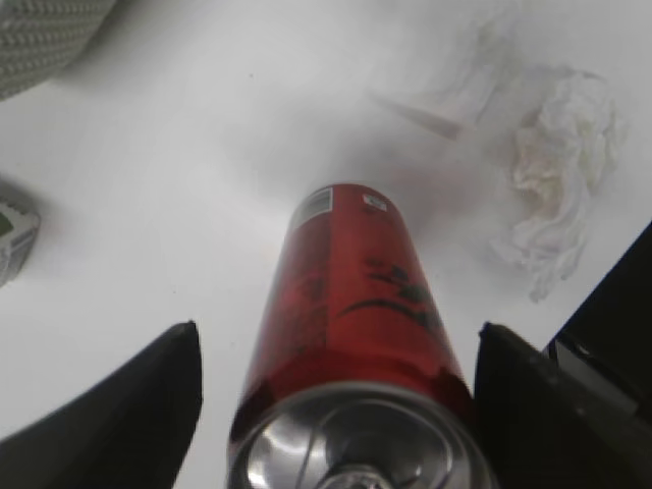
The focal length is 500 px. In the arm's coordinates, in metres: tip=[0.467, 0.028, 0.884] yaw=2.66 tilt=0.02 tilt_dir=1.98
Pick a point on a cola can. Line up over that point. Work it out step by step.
Cola can: at (351, 317)
Spot straight below the gripper: (338, 365)
Gap right in the image ≈ 0.003 m
Gap up in the image ≈ 0.016 m
Image right, in the arm's axes = (cos(yaw), sin(yaw)) = (cos(2.66), sin(2.66)) = (-0.886, 0.463)
Image up, in the arm's axes = (-sin(yaw), cos(yaw)) = (-0.463, -0.886)
Move = gap right * image right + gap up * image up = 0.003 * (-0.886, 0.463) + 0.016 * (-0.463, -0.886) = (-0.010, -0.013) m
Goal = tip + move = (0.467, 0.028) + (-0.010, -0.013) = (0.457, 0.015) m
Length of the move = sqrt((-0.010)^2 + (-0.013)^2) = 0.016 m
Lined up already (within 0.02 m)? 0.016 < 0.02, so yes
